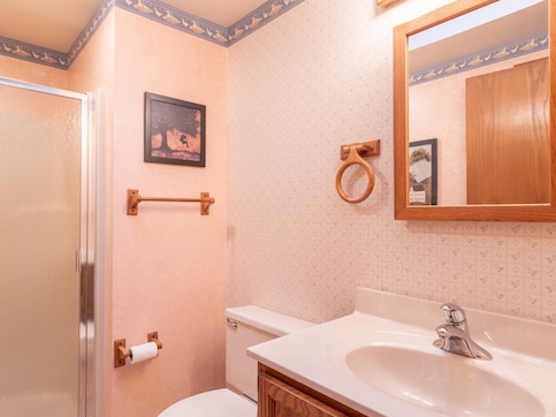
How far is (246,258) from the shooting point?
6.08ft

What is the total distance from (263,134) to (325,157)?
0.44 metres

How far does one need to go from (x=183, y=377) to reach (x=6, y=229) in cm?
116

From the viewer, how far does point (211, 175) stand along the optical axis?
194 cm

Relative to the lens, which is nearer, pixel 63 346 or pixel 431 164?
pixel 431 164

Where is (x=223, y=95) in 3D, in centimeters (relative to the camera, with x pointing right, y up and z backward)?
(-33, 67, -200)

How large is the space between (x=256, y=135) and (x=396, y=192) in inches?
34.2

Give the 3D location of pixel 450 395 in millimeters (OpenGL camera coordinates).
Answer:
(469, -513, -961)

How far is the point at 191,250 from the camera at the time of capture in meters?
1.84

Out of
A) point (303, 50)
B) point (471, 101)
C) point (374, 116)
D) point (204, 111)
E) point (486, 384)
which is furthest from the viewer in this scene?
point (204, 111)

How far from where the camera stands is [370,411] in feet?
2.30

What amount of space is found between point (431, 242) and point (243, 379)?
39.8 inches

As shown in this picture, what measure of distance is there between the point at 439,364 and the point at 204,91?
5.52 feet

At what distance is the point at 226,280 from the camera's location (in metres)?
1.99

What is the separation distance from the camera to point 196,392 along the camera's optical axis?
1.86 metres

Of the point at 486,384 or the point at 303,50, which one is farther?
the point at 303,50

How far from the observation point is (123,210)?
1.58m

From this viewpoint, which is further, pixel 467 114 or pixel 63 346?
pixel 63 346

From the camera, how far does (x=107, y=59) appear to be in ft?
5.44

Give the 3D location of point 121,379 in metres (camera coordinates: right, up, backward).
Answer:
(-0.76, -0.82, -1.58)

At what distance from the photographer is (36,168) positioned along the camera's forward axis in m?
1.59

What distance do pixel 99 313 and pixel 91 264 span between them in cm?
25

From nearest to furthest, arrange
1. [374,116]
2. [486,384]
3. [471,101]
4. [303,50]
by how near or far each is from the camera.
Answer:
[486,384] → [471,101] → [374,116] → [303,50]
